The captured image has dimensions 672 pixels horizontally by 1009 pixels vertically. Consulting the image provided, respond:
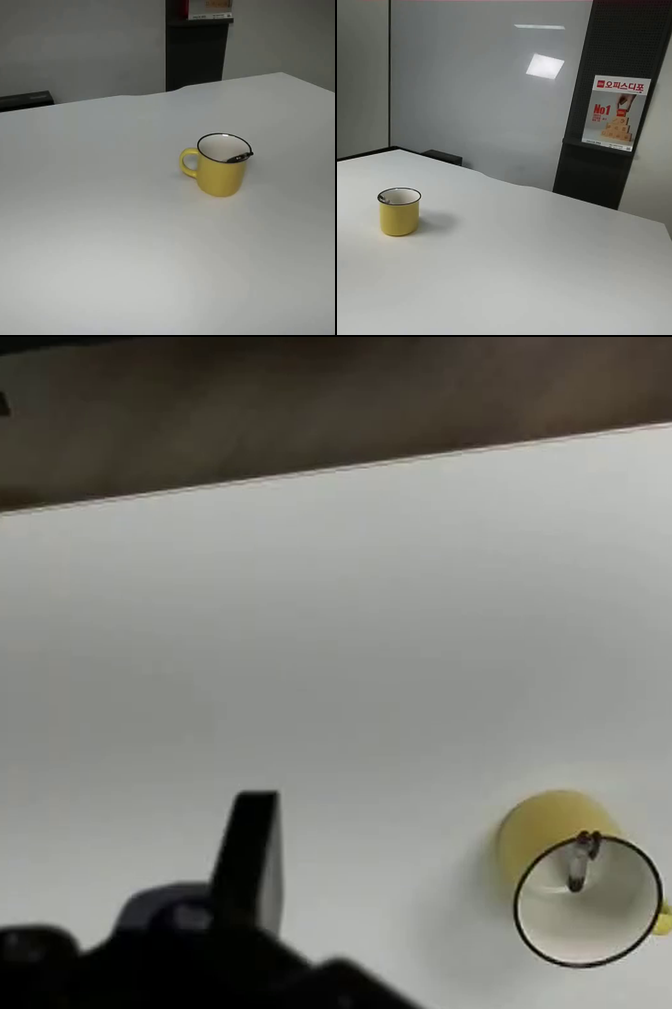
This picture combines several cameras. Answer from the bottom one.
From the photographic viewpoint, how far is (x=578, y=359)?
129.9cm

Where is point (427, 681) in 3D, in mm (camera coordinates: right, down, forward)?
(60, 6, 619)

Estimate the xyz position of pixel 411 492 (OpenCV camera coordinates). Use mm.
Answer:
(46, -110, 582)

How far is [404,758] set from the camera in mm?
635

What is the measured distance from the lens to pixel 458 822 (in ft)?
2.14

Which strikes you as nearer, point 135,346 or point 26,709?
point 26,709

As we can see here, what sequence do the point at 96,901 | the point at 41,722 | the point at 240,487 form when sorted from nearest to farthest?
the point at 240,487 < the point at 41,722 < the point at 96,901

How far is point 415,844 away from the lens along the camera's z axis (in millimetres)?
656

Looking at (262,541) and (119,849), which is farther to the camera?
(119,849)

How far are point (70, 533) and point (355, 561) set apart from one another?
173 millimetres

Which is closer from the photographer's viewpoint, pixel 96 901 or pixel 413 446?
pixel 96 901

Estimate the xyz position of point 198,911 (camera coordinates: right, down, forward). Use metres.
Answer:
(-0.017, 0.030, 0.116)

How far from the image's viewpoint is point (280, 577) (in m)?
0.59

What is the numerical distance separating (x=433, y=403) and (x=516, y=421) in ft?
0.39

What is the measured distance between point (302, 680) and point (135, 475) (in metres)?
0.81

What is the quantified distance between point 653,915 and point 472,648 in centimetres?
20.7

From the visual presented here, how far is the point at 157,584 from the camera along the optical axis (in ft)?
1.95

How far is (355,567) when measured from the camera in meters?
0.59

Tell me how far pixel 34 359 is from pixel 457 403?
568mm

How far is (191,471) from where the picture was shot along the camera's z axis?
133.3 centimetres

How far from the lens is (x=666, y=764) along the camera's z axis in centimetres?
64.4

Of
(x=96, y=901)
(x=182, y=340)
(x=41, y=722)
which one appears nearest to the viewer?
(x=41, y=722)

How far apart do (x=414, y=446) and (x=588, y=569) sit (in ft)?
2.54
